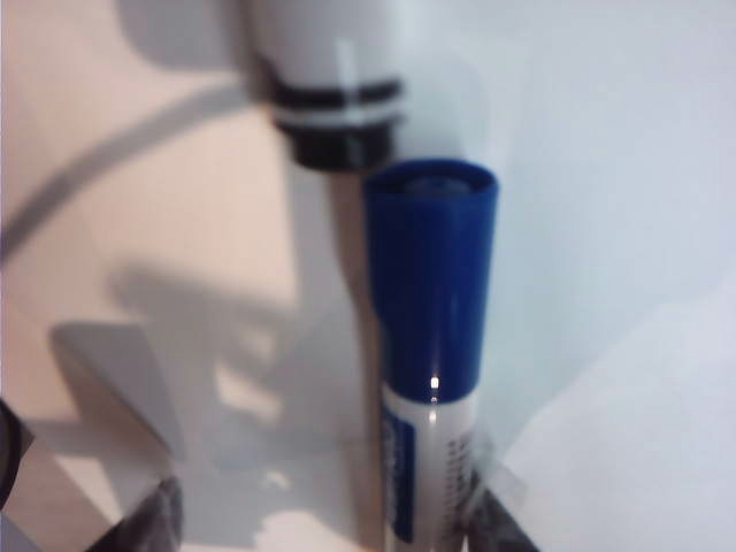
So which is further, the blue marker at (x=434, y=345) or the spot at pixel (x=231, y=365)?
The spot at pixel (x=231, y=365).
